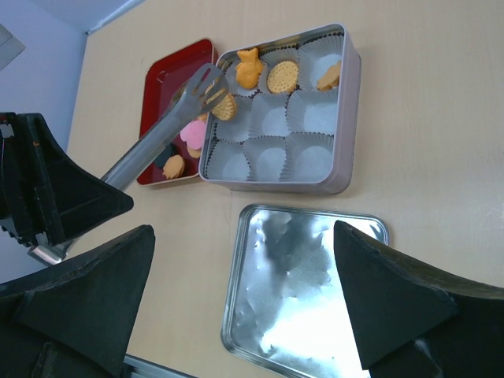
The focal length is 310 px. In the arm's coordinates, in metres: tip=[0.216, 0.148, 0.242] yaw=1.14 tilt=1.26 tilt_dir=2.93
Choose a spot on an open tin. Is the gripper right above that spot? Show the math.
Open tin: at (276, 184)
Going straight down, the gripper lands at: (370, 263)
Offset right in the picture ≈ -0.074 m
Offset up in the picture ≈ 0.085 m
Picture right, in the arm's axes = (cos(yaw), sin(yaw)) = (cos(1.14), sin(1.14)) = (0.418, 0.909)
Picture up, in the arm's axes = (-sin(yaw), cos(yaw)) = (-0.909, 0.418)
Move = offset right × picture right + offset up × picture up = -0.074 × (0.418, 0.909) + 0.085 × (-0.909, 0.418) = (-0.108, -0.032) m
New position = tip + move = (0.216, 0.148) + (-0.108, -0.032) = (0.108, 0.116) m
Length of the move = √((-0.108)² + (-0.032)²) = 0.113 m
Lined up (within 0.02 m)? 0.113 ≥ 0.02, so no
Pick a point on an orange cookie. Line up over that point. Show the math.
Orange cookie: at (225, 107)
Going straight down, the gripper lands at: (370, 263)
Offset right in the picture ≈ -0.141 m
Offset up in the picture ≈ 0.204 m
Picture right, in the arm's axes = (cos(yaw), sin(yaw)) = (cos(1.14), sin(1.14)) = (0.418, 0.909)
Picture up, in the arm's axes = (-sin(yaw), cos(yaw)) = (-0.909, 0.418)
Move = offset right × picture right + offset up × picture up = -0.141 × (0.418, 0.909) + 0.204 × (-0.909, 0.418) = (-0.244, -0.043) m
New position = tip + move = (0.216, 0.148) + (-0.244, -0.043) = (-0.028, 0.105) m
Length of the move = √((-0.244)² + (-0.043)²) = 0.248 m
Lined up to begin with (within 0.02 m)? 0.248 ≥ 0.02, so no
